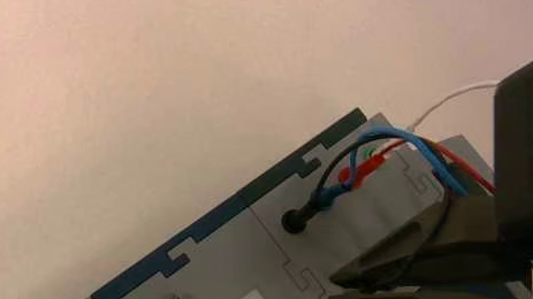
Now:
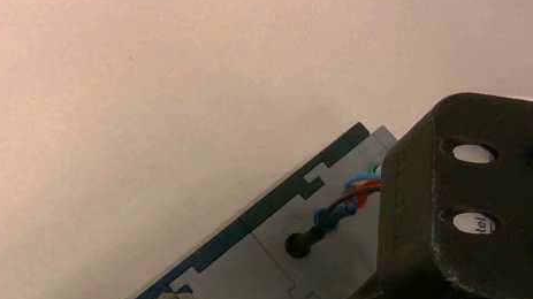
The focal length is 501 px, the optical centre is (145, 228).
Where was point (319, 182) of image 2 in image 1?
[317, 162]
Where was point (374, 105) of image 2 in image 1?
[372, 95]
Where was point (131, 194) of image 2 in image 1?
[131, 171]
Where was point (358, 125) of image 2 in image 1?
[357, 111]
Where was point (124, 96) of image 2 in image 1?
[128, 74]
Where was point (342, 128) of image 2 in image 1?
[341, 112]
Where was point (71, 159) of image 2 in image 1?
[73, 133]
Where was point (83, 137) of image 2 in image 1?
[85, 113]
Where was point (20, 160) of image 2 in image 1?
[22, 132]
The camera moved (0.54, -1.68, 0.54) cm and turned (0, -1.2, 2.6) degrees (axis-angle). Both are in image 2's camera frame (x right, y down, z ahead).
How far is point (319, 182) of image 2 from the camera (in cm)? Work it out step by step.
Same point in image 1: (317, 162)
Lens distortion: small
Without the rotation = (317, 162) rotated by (0, 1.2, -2.6) degrees = (326, 153)
Shift in y = 153 - 182 = -29 px
Pixels from centre = 153 - 228 = -75 px
Depth = (focal length × move down - pixels from centre × move ahead) / shift = (501 × (-1.68) - (-75) × 0.54) / (-29) = (-841.68 - (-40.5)) / (-29) = -801.18 / (-29) = 27.6 cm
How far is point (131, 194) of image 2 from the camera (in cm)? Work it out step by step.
Same point in image 1: (131, 171)
Lens distortion: small
Without the rotation = (131, 171) rotated by (0, 1.2, -2.6) degrees = (139, 171)
Shift in y = 171 - 194 = -23 px
Pixels from centre = 171 - 228 = -57 px
Depth = (focal length × move down - pixels from centre × move ahead) / shift = (501 × (-1.68) - (-57) × 0.54) / (-23) = (-841.68 - (-30.78)) / (-23) = -810.9 / (-23) = 35.3 cm
